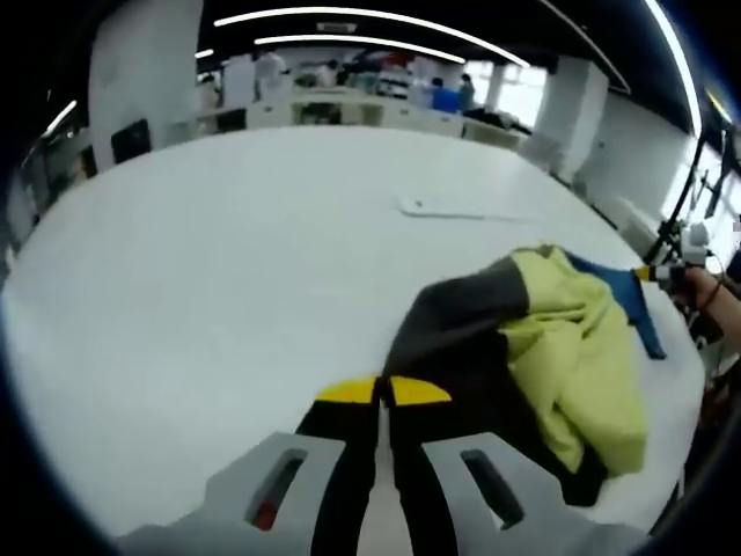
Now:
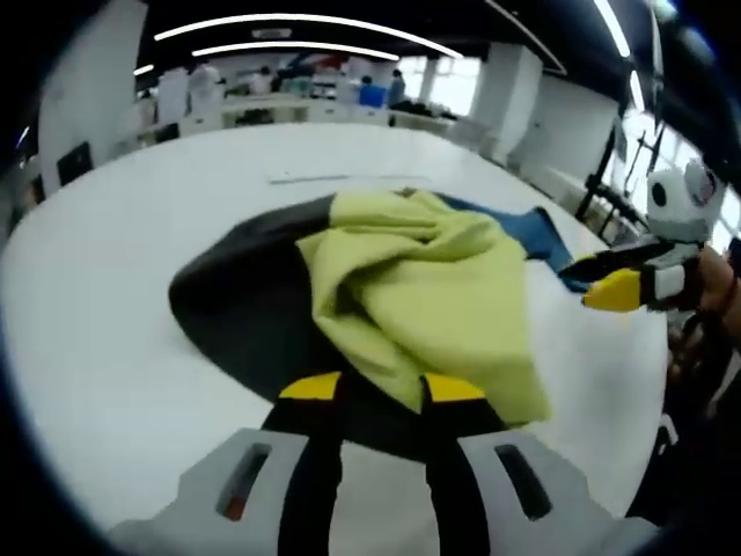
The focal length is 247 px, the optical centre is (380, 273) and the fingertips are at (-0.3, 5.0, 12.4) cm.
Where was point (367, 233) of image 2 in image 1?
[553, 321]
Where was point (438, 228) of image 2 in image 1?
[585, 309]
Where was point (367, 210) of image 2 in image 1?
[548, 292]
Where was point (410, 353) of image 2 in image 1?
[577, 431]
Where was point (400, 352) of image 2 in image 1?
[570, 430]
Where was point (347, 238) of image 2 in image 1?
[558, 336]
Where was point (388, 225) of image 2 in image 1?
[563, 310]
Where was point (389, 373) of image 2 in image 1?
[566, 448]
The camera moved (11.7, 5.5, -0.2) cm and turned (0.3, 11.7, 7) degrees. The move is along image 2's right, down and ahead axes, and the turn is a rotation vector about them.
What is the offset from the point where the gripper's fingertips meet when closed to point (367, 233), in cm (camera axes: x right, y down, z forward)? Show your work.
Match in image 1: (553, 321)
Lens distortion: too large to triangulate
Estimated depth ≈ 18.3 cm
Right of the camera = (x - centre x) * depth / focal length = (367 - 380) * 18.3 / 247 = -1.0 cm
Down from the camera = (y - centre y) * depth / focal length = (233 - 273) * 18.3 / 247 = -3.0 cm
Offset = (right, down, depth) - fingertips = (-1.0, -3.0, 18.3) - (-0.3, 5.0, 12.4) = (-0.7, -8.0, 5.9) cm
Between the fingers? no
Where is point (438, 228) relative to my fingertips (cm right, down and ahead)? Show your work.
Match in image 1: (585, 309)
Lens distortion: too large to triangulate
Estimated depth ≈ 22.4 cm
Right of the camera ≈ 5.4 cm
Down from the camera ≈ -4.2 cm
Offset = (right, down, depth) - fingertips = (5.4, -4.2, 22.4) - (-0.3, 5.0, 12.4) = (5.7, -9.2, 10.0) cm
Between the fingers? no
